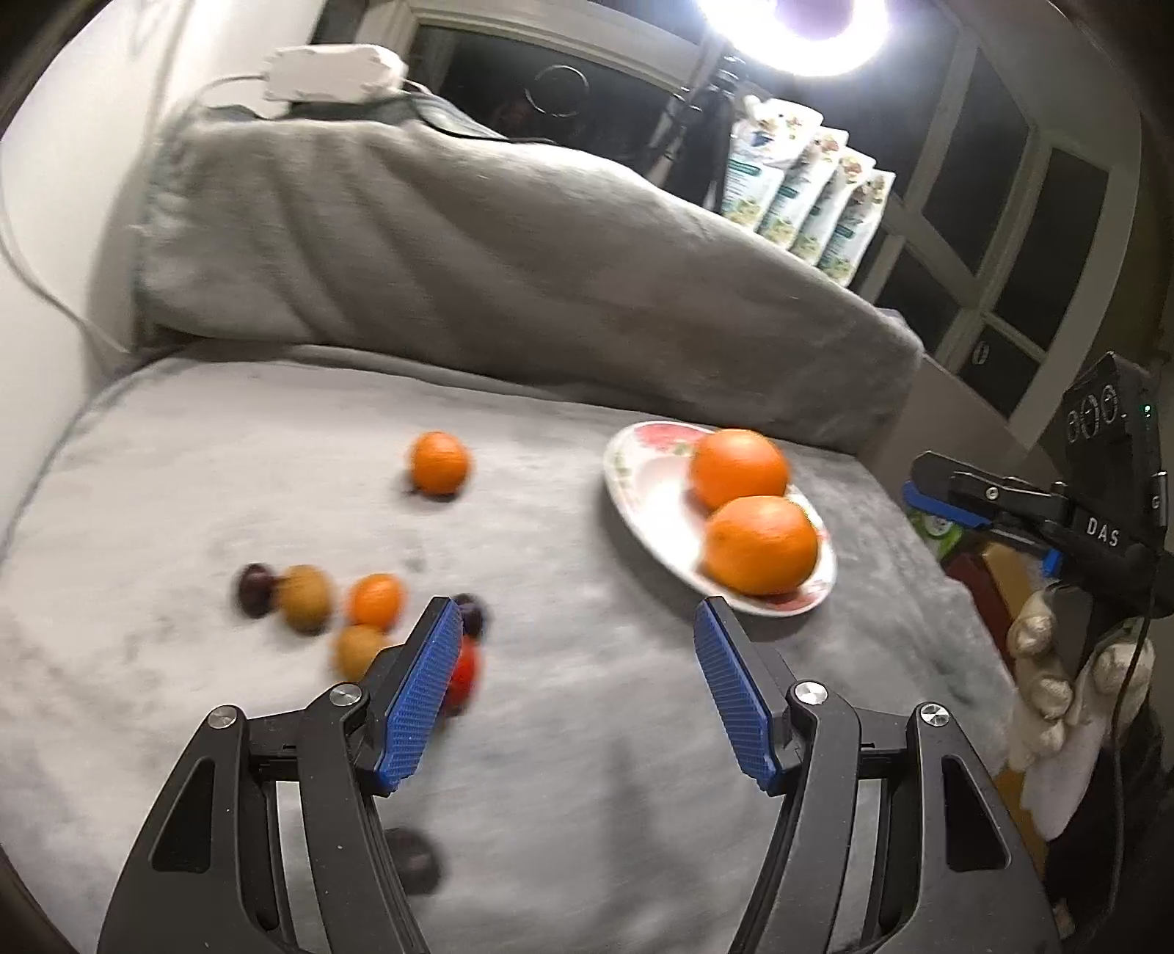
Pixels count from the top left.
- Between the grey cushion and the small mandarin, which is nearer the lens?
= small mandarin
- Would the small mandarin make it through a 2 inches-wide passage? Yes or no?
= Yes
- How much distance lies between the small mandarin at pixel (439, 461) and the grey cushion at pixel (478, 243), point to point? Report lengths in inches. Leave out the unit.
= 6
